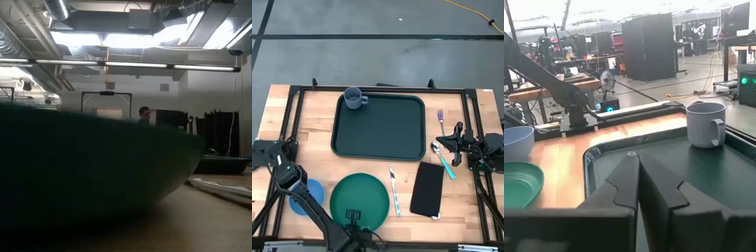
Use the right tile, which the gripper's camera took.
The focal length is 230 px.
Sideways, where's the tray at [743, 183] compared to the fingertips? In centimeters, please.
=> Right: 21.1 centimeters
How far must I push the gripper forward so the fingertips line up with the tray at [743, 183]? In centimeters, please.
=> Approx. 23.6 centimeters
